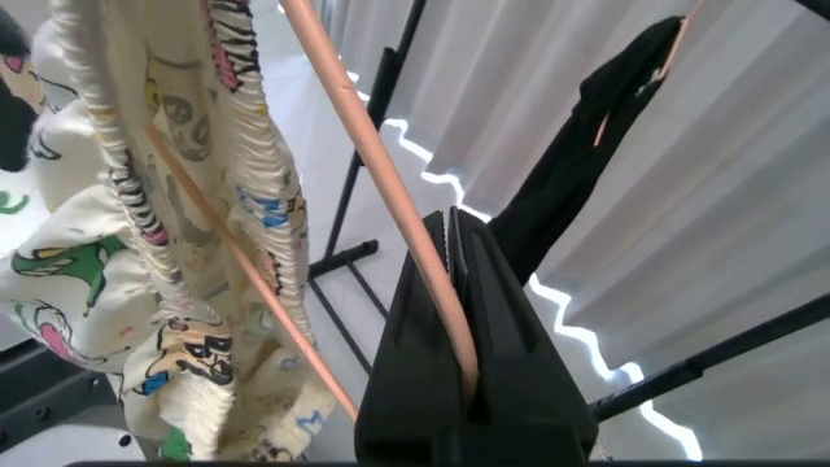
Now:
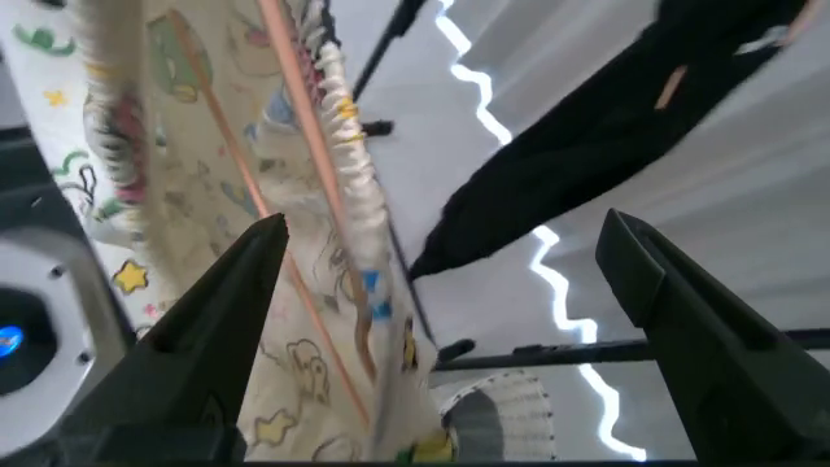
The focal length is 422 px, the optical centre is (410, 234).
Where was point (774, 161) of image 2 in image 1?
[723, 173]
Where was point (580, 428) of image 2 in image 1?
out of view
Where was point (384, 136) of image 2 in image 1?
[372, 255]
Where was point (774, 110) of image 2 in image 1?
[702, 133]
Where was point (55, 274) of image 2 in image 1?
[125, 440]
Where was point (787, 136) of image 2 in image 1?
[723, 150]
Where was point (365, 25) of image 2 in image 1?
[331, 165]
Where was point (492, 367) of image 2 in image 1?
hidden
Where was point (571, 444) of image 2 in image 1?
out of view
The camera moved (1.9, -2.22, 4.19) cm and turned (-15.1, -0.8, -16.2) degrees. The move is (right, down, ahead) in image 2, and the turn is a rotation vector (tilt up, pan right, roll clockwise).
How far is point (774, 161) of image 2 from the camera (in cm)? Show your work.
Match in image 1: (723, 173)
Lens distortion: too large to triangulate
Estimated depth ≈ 91.4 cm
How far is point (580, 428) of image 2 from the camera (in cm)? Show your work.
Match in image 1: out of view, so can't triangulate
Estimated depth ≈ 131.6 cm
